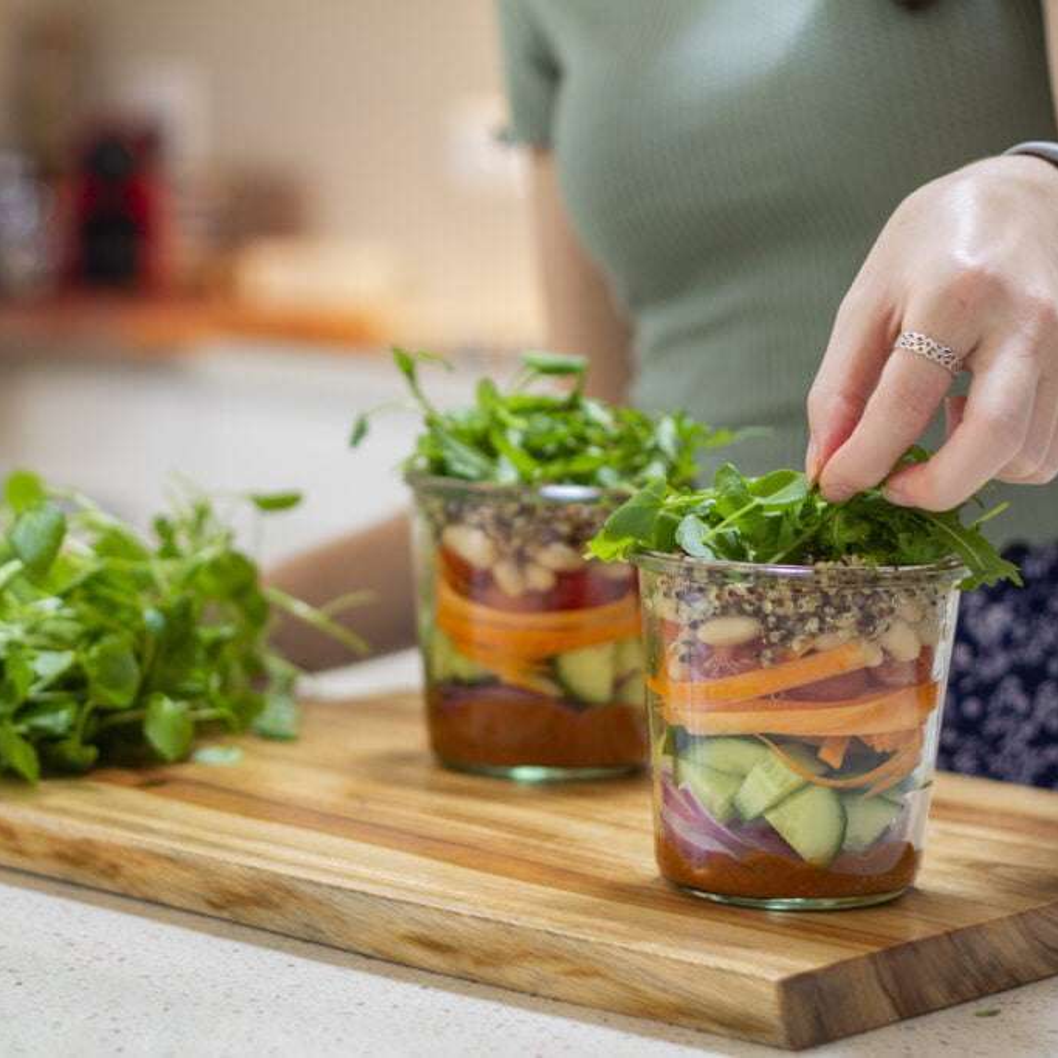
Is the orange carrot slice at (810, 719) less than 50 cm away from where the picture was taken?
No.
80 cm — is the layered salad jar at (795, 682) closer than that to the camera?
No.
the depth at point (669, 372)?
153.2 cm.
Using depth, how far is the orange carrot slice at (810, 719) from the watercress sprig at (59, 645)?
33.8 cm.
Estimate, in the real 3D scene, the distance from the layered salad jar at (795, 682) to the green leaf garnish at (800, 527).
5.1 cm.
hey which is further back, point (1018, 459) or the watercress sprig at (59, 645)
The watercress sprig at (59, 645).
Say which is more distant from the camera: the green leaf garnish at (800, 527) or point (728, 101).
Point (728, 101).
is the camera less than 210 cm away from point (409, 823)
Yes.
